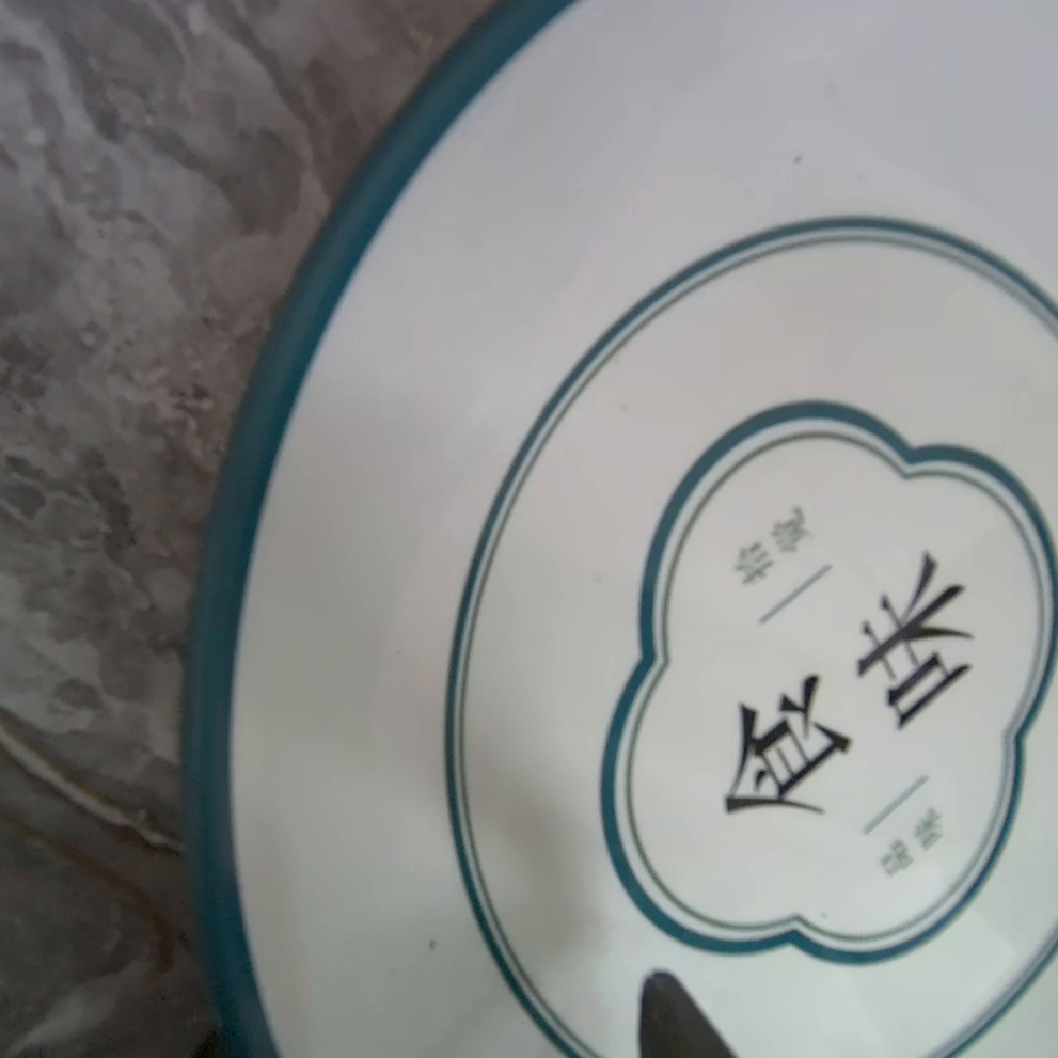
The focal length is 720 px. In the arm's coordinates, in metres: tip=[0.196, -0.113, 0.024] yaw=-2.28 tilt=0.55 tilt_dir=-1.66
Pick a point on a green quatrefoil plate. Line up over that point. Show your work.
Green quatrefoil plate: pixel (787, 504)
Going straight down, the gripper lands at: (451, 989)
Gap right in the image ≈ 0.054 m
Gap up in the image ≈ 0.061 m
Image right, in the arm's axes = (cos(yaw), sin(yaw)) = (cos(-2.28), sin(-2.28)) = (-0.651, -0.759)
Image up, in the arm's axes = (-sin(yaw), cos(yaw)) = (0.759, -0.651)
Move = gap right * image right + gap up * image up = 0.054 * (-0.651, -0.759) + 0.061 * (0.759, -0.651) = (0.011, -0.081) m
Goal = tip + move = (0.196, -0.113) + (0.011, -0.081) = (0.207, -0.194) m
Distance to move = sqrt(0.011^2 + (-0.081)^2) = 0.082 m
Already lined up (within 0.02 m)? 0.082 >= 0.02, so no
